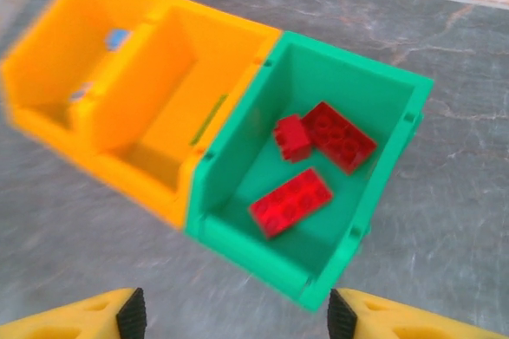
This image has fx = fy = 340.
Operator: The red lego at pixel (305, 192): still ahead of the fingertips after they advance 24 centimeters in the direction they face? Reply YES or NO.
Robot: NO
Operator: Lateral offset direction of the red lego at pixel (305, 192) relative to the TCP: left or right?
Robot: right
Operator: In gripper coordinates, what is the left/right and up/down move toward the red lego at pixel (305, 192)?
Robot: right: 5.9 centimeters, down: 6.4 centimeters
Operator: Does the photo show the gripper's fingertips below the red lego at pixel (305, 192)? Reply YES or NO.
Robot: YES
